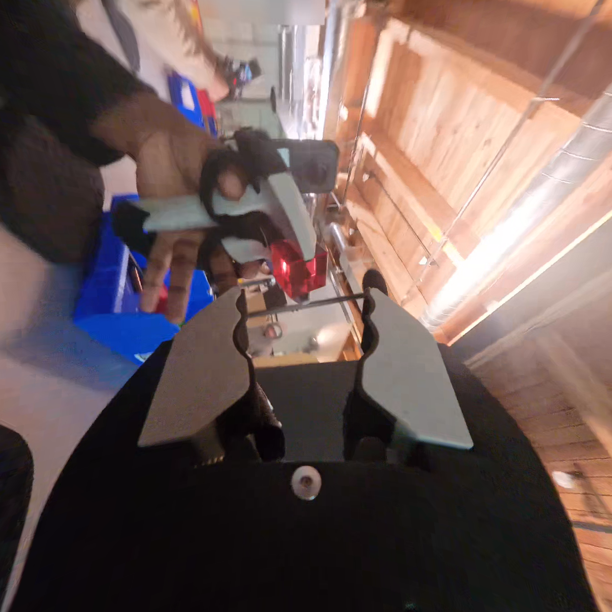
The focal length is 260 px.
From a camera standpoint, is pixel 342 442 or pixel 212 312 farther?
pixel 342 442

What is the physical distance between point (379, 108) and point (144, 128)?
5.27 meters

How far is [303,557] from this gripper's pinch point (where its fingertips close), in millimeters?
114

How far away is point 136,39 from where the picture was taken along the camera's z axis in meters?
0.70

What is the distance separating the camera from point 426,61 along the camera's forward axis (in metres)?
3.14

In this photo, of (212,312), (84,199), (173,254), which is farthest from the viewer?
(84,199)

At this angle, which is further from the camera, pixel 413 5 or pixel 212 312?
pixel 413 5

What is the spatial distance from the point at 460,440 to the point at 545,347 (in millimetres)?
2898

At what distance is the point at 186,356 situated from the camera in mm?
84

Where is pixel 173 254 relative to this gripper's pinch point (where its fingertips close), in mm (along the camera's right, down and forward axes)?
(-99, -30, 47)

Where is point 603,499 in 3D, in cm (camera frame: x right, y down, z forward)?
(246.9, 160.8, 213.3)

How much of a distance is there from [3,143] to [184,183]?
0.17 m

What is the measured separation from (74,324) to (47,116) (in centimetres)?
19.9

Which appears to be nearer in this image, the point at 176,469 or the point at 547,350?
the point at 176,469

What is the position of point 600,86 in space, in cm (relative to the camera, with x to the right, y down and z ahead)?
(202.5, -150.7, 176.6)

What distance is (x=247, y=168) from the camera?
0.527 ft

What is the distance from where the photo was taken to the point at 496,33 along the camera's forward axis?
235.1 cm

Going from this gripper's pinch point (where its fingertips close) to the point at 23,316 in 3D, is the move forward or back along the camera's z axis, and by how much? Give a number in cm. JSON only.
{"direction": "forward", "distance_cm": 8.2}

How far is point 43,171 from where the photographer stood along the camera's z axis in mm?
250

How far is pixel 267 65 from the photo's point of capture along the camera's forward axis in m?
4.93

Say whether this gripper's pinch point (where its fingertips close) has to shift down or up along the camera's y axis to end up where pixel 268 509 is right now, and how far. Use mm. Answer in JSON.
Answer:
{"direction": "down", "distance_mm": 45}

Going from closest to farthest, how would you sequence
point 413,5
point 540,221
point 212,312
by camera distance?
point 212,312
point 540,221
point 413,5

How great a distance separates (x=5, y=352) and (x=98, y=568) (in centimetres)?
26.7

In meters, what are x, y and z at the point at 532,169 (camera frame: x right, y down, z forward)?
(1.963, -1.186, 2.229)

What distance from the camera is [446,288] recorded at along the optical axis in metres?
2.35

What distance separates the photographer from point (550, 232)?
2079mm

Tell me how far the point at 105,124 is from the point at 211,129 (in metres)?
4.15
